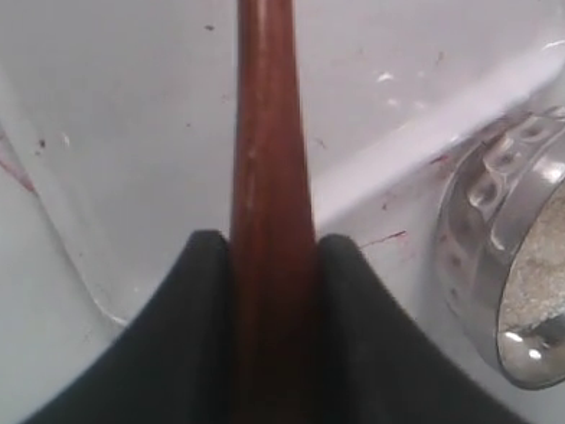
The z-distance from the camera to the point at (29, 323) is 25.0 cm.
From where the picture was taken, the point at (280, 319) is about 10.3 cm away.
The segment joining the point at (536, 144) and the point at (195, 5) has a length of 15.7 cm.
